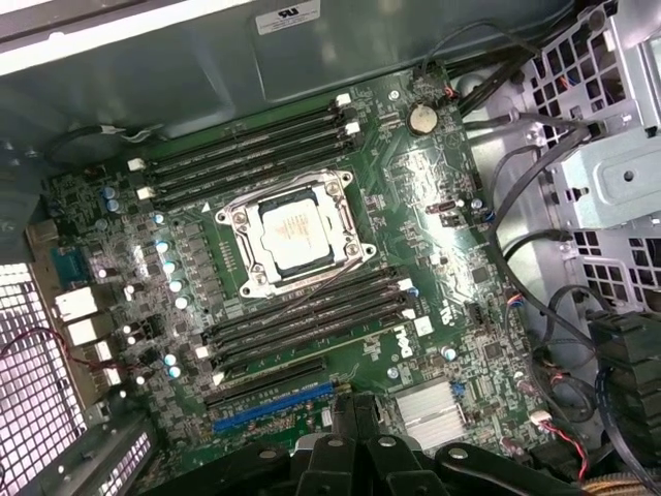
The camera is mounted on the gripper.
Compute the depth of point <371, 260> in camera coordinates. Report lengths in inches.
12.0
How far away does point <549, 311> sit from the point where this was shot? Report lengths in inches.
11.6
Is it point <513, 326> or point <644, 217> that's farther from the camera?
point <513, 326>
